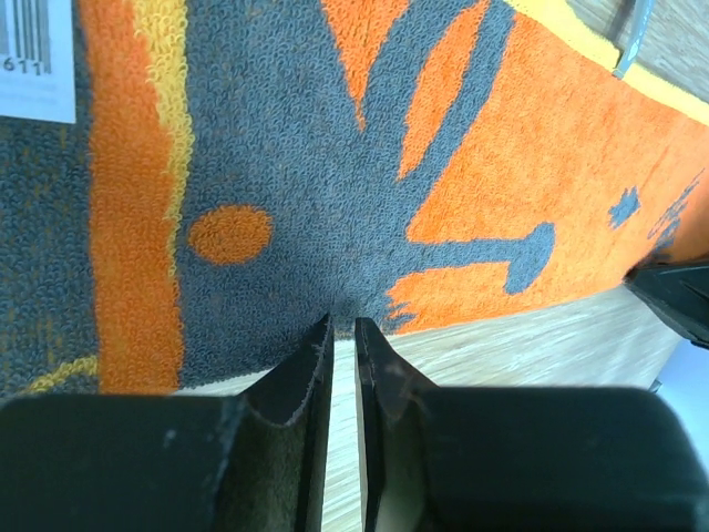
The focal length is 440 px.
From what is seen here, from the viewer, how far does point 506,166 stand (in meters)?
0.165

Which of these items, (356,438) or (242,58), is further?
(356,438)

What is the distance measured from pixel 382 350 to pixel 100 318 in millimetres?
65

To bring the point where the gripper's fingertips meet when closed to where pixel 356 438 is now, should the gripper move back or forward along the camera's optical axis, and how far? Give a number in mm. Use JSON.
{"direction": "forward", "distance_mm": 52}

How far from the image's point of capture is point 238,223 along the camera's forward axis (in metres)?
0.106

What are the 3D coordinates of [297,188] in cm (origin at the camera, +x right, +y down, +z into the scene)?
(-1.5, -2.0, 11.2)

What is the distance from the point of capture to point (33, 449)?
0.101 ft

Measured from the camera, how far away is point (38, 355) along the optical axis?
0.091 meters

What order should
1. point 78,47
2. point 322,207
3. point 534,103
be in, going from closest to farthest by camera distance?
point 78,47, point 322,207, point 534,103

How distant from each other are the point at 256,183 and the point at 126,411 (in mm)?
78

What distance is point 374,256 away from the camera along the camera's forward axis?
0.470ft

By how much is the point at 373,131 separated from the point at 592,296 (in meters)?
0.248

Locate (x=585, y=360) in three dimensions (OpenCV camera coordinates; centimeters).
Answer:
(19.7, 7.9, 37.1)

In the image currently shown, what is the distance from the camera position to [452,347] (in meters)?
0.215

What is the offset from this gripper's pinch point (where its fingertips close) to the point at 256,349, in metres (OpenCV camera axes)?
(-0.026, 0.006, -0.020)

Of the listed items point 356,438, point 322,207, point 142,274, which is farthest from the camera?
point 356,438

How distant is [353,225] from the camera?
5.15 inches

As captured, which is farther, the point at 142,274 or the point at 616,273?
the point at 616,273

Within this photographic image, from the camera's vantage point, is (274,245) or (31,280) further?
(274,245)

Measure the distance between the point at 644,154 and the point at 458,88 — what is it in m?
0.163

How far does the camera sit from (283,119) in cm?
10.1

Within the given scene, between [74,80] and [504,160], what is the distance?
0.136 meters

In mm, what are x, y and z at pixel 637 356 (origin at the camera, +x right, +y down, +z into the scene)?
(324, 101, 495)

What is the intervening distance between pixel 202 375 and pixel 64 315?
0.132 feet

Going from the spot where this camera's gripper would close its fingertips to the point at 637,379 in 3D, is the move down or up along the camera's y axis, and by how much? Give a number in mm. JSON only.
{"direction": "down", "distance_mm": 127}

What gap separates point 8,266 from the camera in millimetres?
81

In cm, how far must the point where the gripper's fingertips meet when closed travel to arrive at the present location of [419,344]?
5.7
